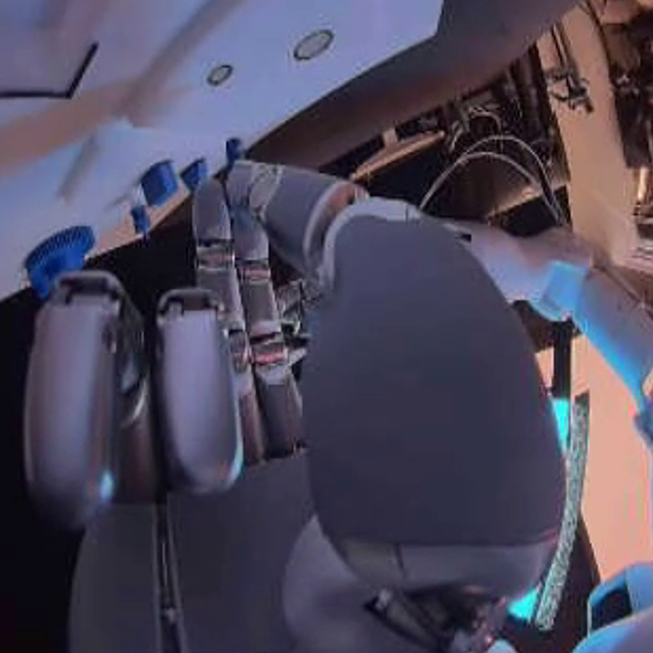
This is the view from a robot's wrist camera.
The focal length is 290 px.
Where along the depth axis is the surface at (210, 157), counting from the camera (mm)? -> 198 mm
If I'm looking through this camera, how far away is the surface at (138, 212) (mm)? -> 182 mm
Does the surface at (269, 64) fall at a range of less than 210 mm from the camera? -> Yes
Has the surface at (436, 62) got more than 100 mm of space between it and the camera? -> Yes
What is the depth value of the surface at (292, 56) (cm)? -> 12.0 cm
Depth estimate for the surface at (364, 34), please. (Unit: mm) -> 136 mm
